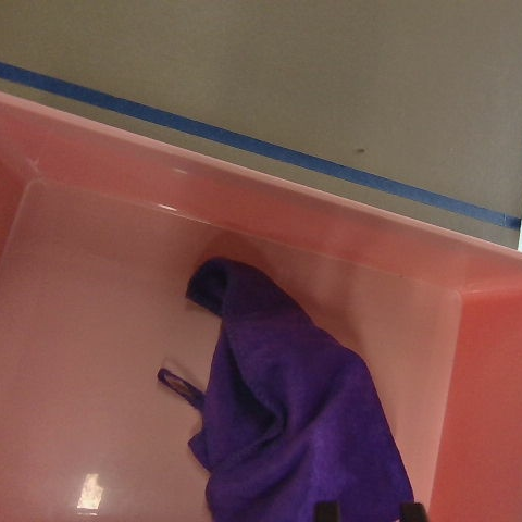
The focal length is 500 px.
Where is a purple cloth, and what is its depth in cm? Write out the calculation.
Position in the image: (294, 437)
Opposite edges: (202, 428), (366, 365)
Span in pixels = √((366 - 202)² + (428 - 365)²) = 176 px
Real span ≈ 10.3 cm
Depth = focal length · real span / span in pixels = 500 · 10.3 / 176 = 29.3 cm
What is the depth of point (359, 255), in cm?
33.1
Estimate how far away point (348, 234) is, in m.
0.29
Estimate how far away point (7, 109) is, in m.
0.21
